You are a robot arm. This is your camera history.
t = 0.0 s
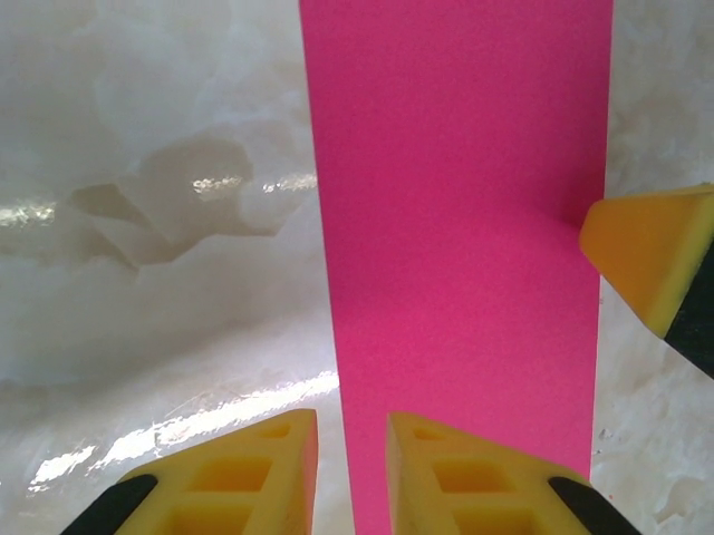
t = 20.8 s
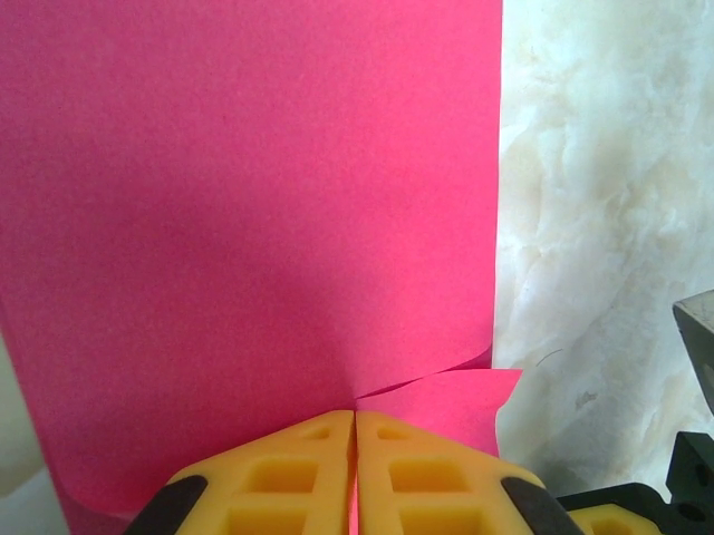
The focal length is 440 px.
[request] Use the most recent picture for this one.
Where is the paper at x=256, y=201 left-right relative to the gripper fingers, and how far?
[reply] 1.6 cm left
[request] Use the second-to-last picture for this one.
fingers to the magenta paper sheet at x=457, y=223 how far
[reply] 7.8 cm
